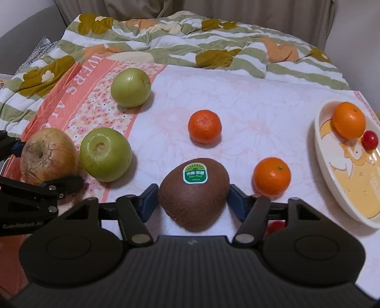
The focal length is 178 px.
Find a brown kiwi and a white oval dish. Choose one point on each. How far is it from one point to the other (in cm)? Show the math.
Brown kiwi: pixel (194, 192), depth ≈ 11.6 cm
White oval dish: pixel (332, 180), depth ≈ 13.2 cm
Offset across the image ≈ 13.8 cm
Depth offset = 13.2 − 11.6 = 1.6 cm
Straight-line distance = √(offset across the image² + depth offset²) = √(13.8² + 1.6²) = 13.9 cm
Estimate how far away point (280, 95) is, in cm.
24.8
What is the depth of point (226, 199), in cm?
12.9
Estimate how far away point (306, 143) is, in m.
0.196
